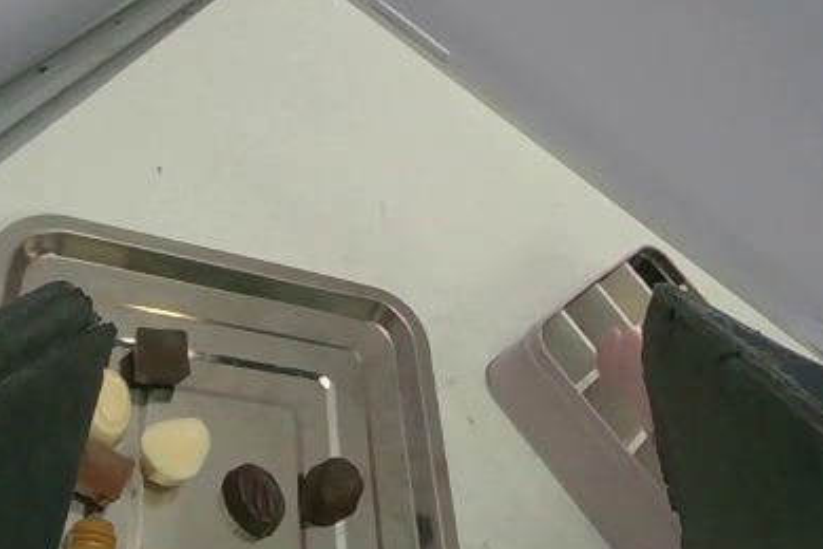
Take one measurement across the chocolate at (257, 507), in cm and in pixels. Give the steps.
Physical span ≈ 3.4 cm
Edge pixels: (238, 468), (270, 532)
Apparent span = √((270 - 238)² + (532 - 468)²) = 72 px
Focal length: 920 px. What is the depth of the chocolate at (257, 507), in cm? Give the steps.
Distance from the camera = focal length · physical span / apparent span = 920 · 3.4 / 72 = 43.4 cm
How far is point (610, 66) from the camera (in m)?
0.77
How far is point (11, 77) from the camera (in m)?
0.59
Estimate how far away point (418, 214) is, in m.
0.66
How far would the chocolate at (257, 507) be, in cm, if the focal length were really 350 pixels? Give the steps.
Distance from the camera = focal length · physical span / apparent span = 350 · 3.4 / 72 = 16.5 cm
